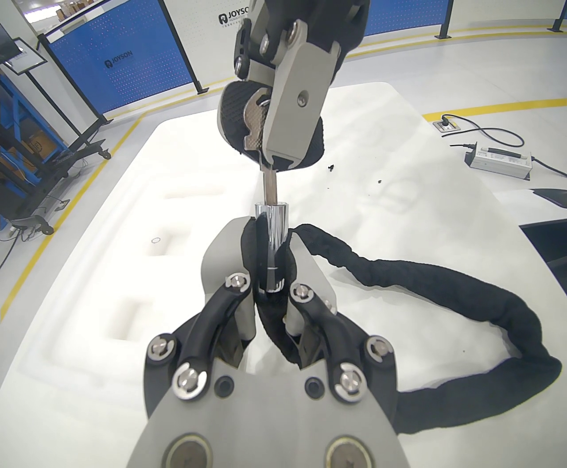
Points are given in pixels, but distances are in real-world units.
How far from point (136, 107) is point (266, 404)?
3900 mm

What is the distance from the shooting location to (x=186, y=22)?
2140 mm

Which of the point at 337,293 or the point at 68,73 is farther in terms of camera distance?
the point at 68,73

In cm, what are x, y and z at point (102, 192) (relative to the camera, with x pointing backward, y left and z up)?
(-171.5, 141.0, 39.0)

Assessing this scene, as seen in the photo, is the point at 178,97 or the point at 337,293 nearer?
the point at 337,293

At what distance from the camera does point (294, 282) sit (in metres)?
0.090

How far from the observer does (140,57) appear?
2373 mm

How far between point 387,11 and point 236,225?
3378 mm

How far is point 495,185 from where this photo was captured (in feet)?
3.061

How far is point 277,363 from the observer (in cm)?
17.9

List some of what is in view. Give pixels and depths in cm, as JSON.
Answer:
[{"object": "key", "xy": [254, 119], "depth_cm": 10.2}, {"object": "lock", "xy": [276, 229], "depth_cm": 11.4}]

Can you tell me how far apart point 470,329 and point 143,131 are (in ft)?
9.844

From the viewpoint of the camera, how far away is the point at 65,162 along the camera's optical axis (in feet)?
6.240

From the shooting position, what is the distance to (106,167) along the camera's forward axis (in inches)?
79.19

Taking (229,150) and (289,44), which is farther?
(229,150)

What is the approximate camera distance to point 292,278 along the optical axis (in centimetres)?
9.5

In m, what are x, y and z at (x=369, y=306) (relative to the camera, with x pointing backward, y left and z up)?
(-0.194, -0.091, -0.062)

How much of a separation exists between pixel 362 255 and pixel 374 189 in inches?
4.36
